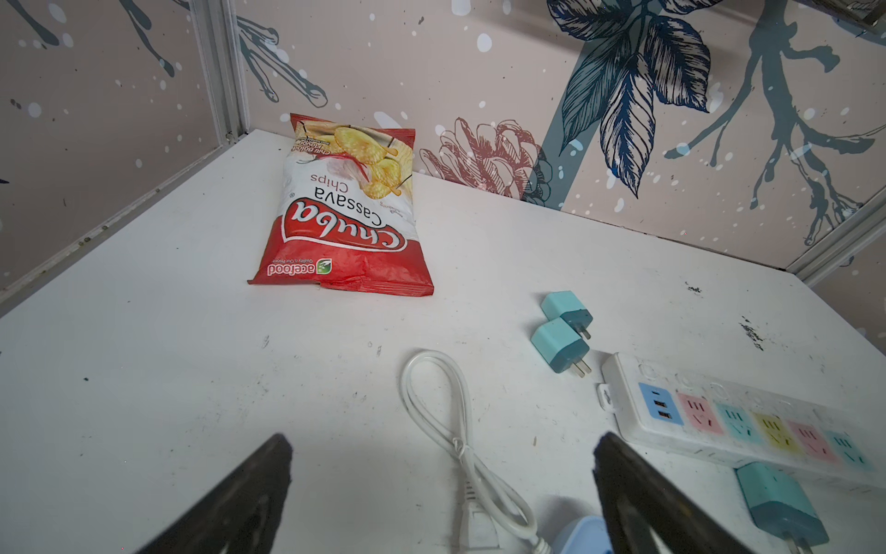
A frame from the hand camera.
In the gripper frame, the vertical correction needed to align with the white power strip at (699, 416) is 16 cm down.
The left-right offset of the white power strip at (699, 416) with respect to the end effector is 25 cm to the right.
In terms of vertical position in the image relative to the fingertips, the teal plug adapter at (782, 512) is further down.
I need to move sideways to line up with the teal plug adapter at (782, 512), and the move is 28 cm to the right.
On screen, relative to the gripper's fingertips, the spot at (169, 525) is lower.
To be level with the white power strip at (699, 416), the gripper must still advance 14 cm.
